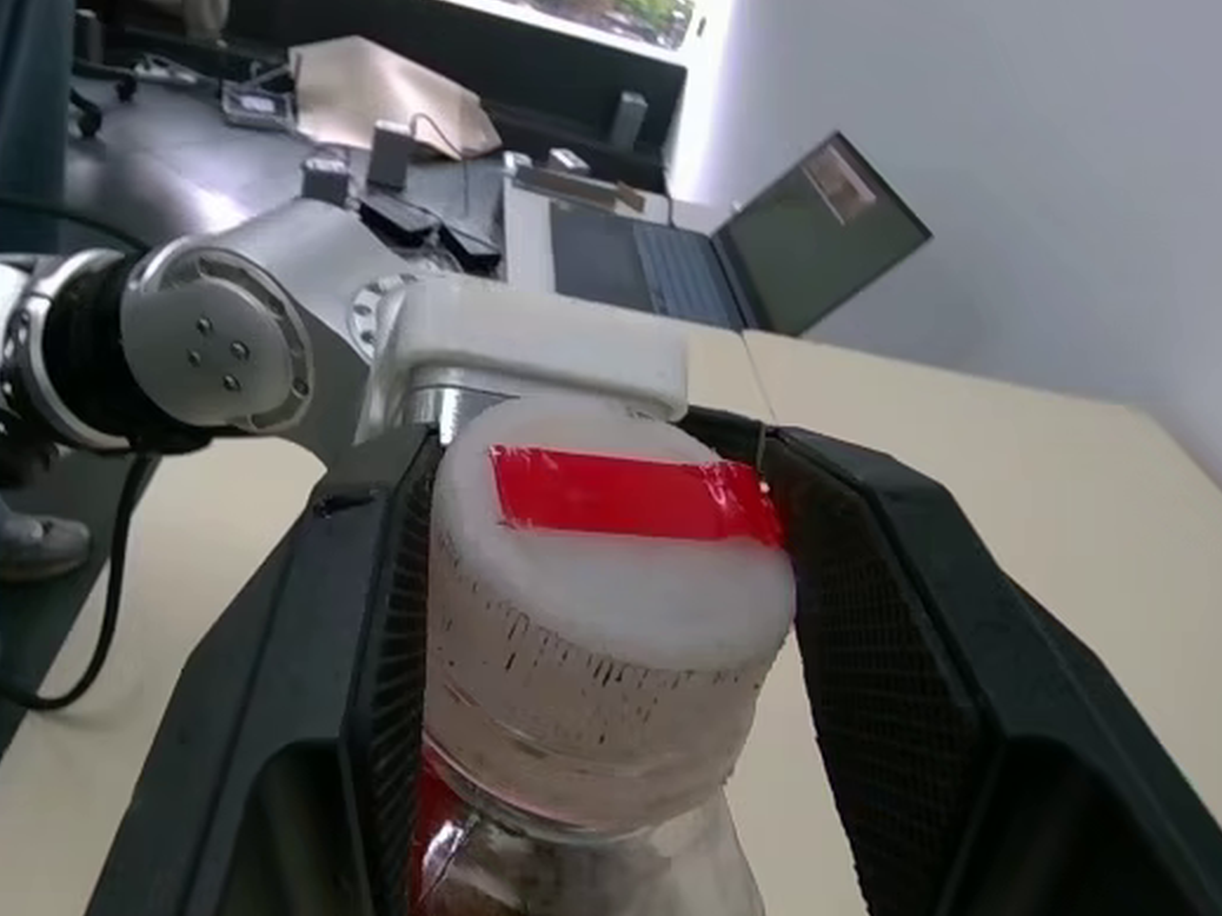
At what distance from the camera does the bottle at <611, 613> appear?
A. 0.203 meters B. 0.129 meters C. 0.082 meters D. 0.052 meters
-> C. 0.082 meters
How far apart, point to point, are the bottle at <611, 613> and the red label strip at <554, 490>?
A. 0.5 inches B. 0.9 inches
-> A. 0.5 inches
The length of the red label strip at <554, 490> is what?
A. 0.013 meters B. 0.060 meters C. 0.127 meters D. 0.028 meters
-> D. 0.028 meters
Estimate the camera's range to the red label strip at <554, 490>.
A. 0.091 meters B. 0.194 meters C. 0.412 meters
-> A. 0.091 meters
